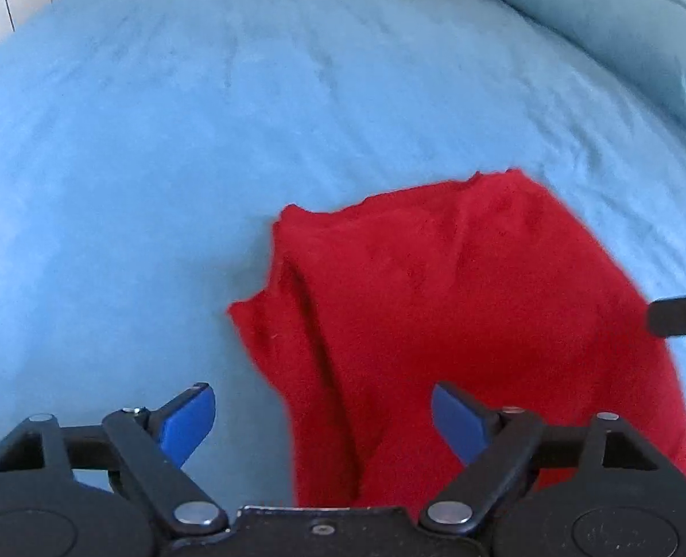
<question>does the surface at x=28, y=347 sit closer to the lens than the surface at x=502, y=8 does
Answer in JSON.</question>
<answer>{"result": true}</answer>
<question>What distance is the surface at x=673, y=414 from the camera at, in m? Answer in JSON.</question>
<answer>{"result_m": 0.180}</answer>
<question>For this photo, is the small red cloth at x=472, y=308 or the surface at x=230, y=503 closer to the camera? Answer in JSON.</question>
<answer>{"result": "surface at x=230, y=503"}</answer>
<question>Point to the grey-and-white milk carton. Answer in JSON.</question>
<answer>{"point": null}</answer>
<question>For this image, is the camera closer to the surface at x=250, y=425 or not, when compared with the blue bed sheet at x=157, y=153? Answer in JSON.</question>
<answer>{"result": true}</answer>
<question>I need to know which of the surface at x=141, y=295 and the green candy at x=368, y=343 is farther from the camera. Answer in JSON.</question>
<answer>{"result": null}</answer>
